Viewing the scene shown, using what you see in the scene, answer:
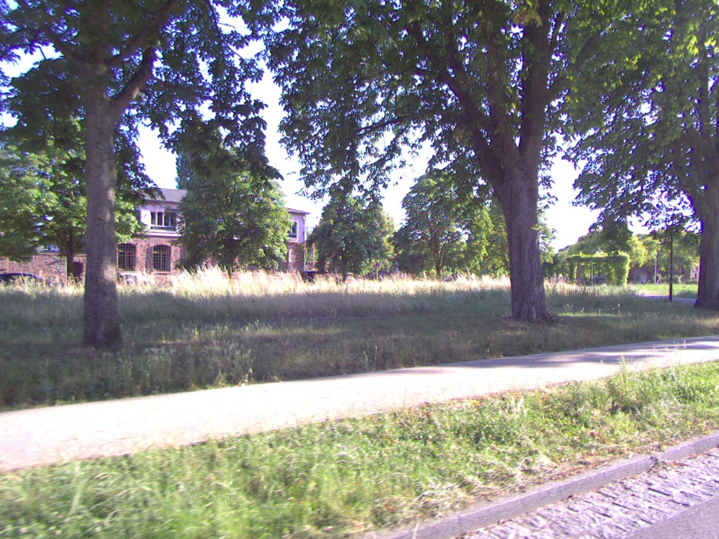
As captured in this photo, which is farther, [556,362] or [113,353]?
[556,362]

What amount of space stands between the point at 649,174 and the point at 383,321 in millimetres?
11499

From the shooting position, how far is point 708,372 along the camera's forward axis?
6.75 meters

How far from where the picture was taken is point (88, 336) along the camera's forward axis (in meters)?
6.72

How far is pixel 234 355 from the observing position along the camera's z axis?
6522 mm

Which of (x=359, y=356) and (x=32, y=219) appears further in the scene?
(x=32, y=219)

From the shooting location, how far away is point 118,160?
10.7 m

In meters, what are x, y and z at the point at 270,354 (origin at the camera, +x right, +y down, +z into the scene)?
(-1.38, 1.27, 7.28)

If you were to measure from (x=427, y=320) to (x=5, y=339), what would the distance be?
8.05m

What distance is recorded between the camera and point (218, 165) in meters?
9.76

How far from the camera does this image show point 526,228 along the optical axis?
12332 millimetres

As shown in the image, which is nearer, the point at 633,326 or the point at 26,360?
the point at 26,360

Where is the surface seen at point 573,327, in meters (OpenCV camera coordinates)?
(4.96, 1.31, 11.46)

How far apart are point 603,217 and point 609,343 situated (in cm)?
1140

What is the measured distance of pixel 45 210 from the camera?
2588 centimetres

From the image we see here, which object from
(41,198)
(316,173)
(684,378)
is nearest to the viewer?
(684,378)

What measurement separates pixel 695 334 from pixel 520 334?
17.2ft

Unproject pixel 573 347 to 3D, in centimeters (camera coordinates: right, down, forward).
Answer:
(419, 147, 967)

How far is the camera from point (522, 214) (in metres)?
12.3

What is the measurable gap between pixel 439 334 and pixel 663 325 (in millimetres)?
7205

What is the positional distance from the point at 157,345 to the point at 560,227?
47.3 metres

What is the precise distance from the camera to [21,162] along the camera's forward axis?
24.7 metres

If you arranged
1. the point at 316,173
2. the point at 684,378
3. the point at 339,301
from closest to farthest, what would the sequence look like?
the point at 684,378 < the point at 339,301 < the point at 316,173
